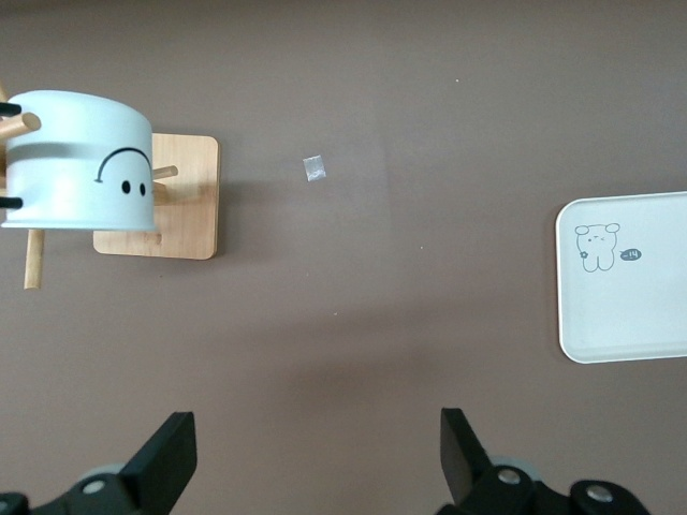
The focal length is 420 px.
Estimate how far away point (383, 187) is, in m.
0.547
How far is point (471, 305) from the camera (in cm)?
55.7
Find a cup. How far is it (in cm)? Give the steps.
Location: (81, 161)
Edge pixels: (78, 228), (83, 94)
Span in the image = sqrt((83 - 78)^2 + (228 - 94)^2) = 134 px
Physical span ≈ 8.8 cm
Depth = focal length * physical span / span in the image = 420 * 8.8 / 134 = 27.6 cm
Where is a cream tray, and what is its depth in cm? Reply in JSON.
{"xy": [632, 311], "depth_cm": 55.5}
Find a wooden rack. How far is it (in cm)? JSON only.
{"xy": [189, 215], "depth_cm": 54.4}
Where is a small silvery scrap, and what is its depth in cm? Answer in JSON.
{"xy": [315, 170], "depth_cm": 54.5}
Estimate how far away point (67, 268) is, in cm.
55.7
